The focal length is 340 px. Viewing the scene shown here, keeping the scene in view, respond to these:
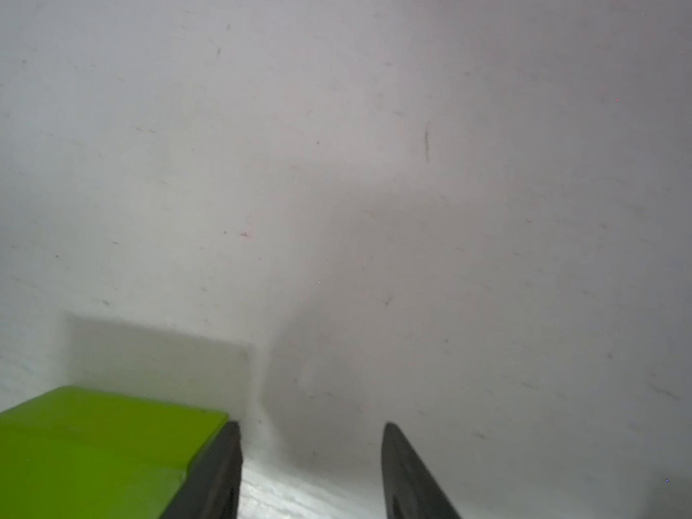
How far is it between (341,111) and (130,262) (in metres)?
0.086

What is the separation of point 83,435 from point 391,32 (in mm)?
147

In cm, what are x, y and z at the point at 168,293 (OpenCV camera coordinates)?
(-6.1, 1.1, 10.8)

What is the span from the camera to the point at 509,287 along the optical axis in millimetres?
114

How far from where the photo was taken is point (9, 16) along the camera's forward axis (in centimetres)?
10.7

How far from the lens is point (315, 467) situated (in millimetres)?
112

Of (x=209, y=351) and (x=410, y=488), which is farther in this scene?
(x=209, y=351)

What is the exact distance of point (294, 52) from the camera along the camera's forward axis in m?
0.111

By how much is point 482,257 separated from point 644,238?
47mm

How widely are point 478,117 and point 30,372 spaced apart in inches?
6.80

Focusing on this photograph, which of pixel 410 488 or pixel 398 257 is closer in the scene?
pixel 410 488

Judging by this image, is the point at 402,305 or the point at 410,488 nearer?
the point at 410,488

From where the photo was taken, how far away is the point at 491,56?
0.115m

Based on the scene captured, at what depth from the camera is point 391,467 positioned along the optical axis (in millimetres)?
87

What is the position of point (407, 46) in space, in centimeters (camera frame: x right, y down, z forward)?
(2.0, -6.5, 11.4)

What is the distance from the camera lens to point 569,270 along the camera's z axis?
11.5 centimetres

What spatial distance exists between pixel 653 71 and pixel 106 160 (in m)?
0.179

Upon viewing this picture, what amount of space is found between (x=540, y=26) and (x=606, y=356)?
9.9 cm

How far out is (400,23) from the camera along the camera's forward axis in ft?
0.373

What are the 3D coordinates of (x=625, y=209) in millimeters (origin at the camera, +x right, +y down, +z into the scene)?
(84, -15, 116)

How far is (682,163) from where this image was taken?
0.116 meters
